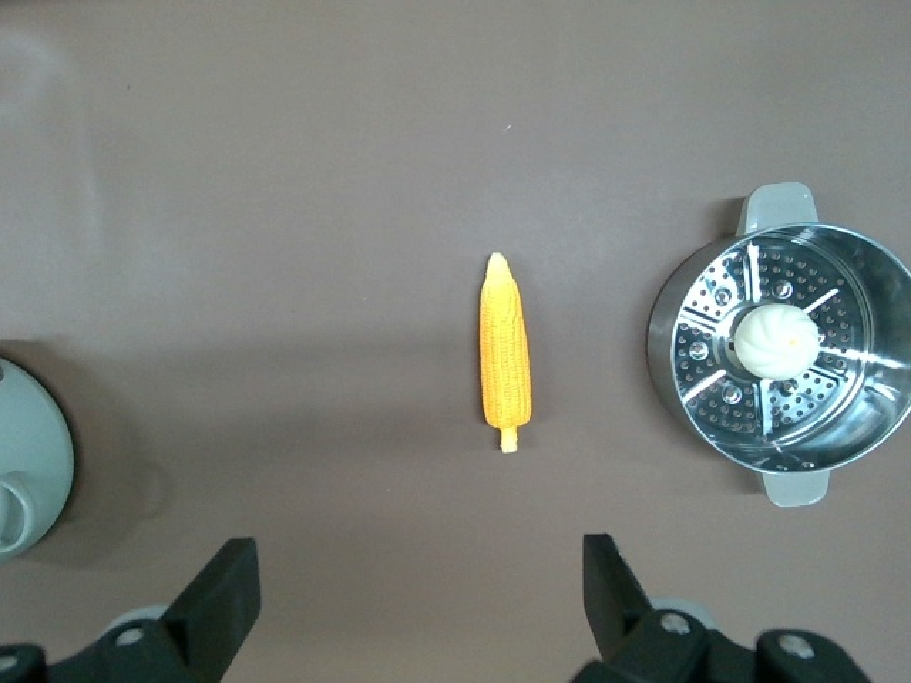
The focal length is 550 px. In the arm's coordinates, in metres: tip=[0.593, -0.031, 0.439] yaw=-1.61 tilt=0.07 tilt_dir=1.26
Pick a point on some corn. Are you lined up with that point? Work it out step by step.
Corn: pixel (504, 345)
Spot straight below the gripper: (470, 359)
Offset right in the picture ≈ 0.035 m
Offset up in the picture ≈ 0.019 m
Picture right, in the arm's axes = (cos(yaw), sin(yaw)) = (cos(-1.61), sin(-1.61)) = (-0.039, -0.999)
Picture up, in the arm's axes = (-sin(yaw), cos(yaw)) = (0.999, -0.039)
Move = offset right × picture right + offset up × picture up = 0.035 × (-0.039, -0.999) + 0.019 × (0.999, -0.039) = (0.018, -0.036) m
Goal = tip + move = (0.593, -0.031) + (0.018, -0.036) = (0.611, -0.067) m
Distance to move = √(0.018² + (-0.036)²) = 0.040 m
Lined up (within 0.02 m)? 0.040 ≥ 0.02, so no
